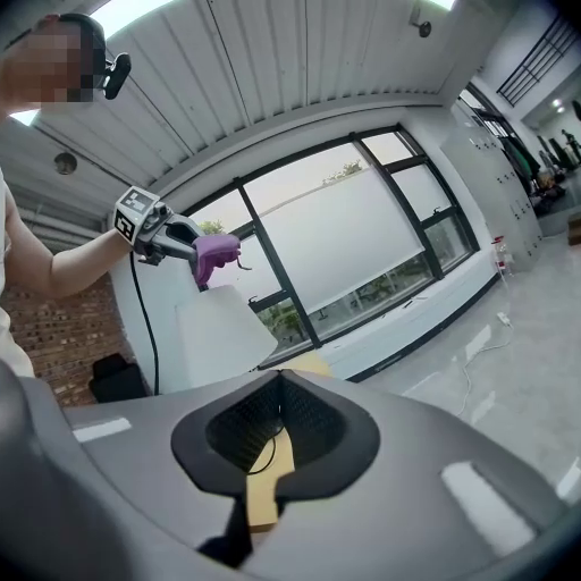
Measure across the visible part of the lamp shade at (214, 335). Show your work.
True span ~ 16.6 cm
Edges: (183, 347), (259, 319)
Span in pixels = sqrt((259 - 183)**2 + (347 - 319)**2) = 81 px
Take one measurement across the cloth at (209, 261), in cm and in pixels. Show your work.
True span ~ 7.0 cm
Edges: (196, 262), (233, 261)
Span in pixels = sqrt((233 - 196)**2 + (262 - 261)**2) = 37 px
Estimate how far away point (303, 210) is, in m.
1.86
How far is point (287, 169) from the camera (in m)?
1.91
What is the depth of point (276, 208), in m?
1.89
